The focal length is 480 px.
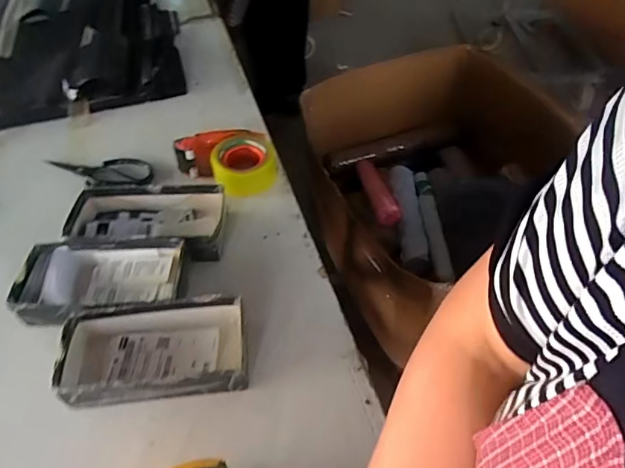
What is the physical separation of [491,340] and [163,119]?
2.950ft

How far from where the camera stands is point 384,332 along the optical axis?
124.4 cm

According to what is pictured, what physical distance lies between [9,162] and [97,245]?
0.341 meters

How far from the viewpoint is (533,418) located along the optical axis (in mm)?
240

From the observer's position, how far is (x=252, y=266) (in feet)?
2.347

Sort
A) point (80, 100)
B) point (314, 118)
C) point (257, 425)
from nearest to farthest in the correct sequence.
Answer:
point (257, 425), point (80, 100), point (314, 118)

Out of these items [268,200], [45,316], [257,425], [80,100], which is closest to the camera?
[257,425]

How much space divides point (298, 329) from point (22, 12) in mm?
1195

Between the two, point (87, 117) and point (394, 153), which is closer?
point (87, 117)

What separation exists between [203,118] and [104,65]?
328 mm

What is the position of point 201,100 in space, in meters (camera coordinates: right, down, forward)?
(-0.240, -0.288, 1.039)

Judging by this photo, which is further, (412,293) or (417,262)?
(417,262)

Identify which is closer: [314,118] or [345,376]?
[345,376]

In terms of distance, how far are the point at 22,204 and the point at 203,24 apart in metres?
0.729

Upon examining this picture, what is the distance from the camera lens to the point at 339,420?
1.835 feet

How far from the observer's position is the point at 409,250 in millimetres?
1400

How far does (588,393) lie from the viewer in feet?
0.674

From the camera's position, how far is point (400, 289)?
108.4cm

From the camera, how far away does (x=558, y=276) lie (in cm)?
25.5

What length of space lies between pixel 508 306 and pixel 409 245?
44.97 inches

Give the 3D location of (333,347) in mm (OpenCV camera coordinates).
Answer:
(26, 146, 616)

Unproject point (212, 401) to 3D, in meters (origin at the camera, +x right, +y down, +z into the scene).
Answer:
(-0.119, 0.199, 0.570)

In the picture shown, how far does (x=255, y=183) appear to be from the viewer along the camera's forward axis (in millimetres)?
816
